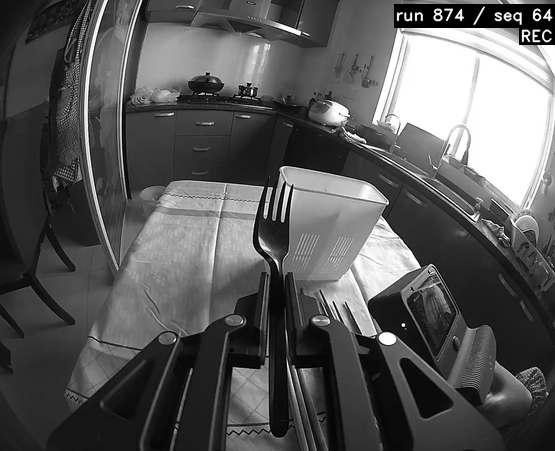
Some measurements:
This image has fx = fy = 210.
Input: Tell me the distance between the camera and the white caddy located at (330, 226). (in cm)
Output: 26.0 cm
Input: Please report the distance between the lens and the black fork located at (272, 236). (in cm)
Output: 13.7 cm
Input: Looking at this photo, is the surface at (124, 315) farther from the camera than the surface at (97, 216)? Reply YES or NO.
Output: NO
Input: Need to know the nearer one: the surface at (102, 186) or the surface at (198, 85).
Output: the surface at (102, 186)
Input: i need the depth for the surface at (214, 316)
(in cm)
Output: 24.7 cm
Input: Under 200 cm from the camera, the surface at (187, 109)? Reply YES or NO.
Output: YES
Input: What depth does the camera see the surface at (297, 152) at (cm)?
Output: 155.6 cm
